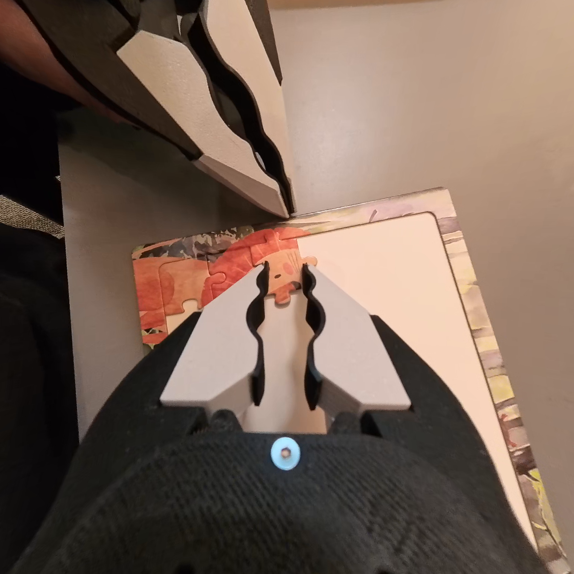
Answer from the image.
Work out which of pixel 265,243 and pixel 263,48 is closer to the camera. pixel 263,48
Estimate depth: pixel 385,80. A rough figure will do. roughly 18 centimetres
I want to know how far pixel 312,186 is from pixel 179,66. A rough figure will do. roughly 10 centimetres
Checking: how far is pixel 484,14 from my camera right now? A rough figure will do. roughly 19 centimetres
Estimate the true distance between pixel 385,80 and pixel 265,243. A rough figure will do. roughly 15 centimetres
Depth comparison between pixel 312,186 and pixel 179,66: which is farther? pixel 312,186
